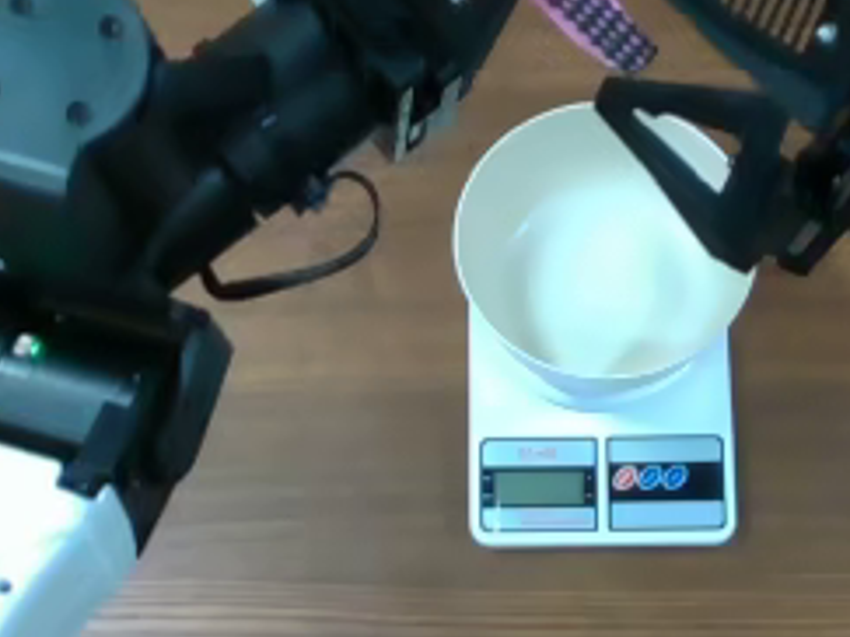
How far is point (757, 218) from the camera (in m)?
0.61
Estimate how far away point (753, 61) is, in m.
0.51
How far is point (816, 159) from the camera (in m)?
0.56
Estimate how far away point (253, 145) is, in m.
0.52
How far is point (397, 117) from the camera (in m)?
0.53
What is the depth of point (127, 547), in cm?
51.0
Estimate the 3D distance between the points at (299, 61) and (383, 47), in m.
0.04
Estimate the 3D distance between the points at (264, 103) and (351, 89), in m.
0.03
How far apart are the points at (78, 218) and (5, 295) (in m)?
0.08
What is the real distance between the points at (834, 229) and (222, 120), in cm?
21.5
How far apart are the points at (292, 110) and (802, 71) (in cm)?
16.5
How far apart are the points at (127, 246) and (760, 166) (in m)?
0.25
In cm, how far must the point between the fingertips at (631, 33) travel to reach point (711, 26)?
5.5
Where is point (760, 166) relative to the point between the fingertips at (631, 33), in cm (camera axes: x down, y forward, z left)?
3.9, 4.4, -5.2
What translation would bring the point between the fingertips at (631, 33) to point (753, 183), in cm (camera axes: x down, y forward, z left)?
4.6, 4.1, -4.9
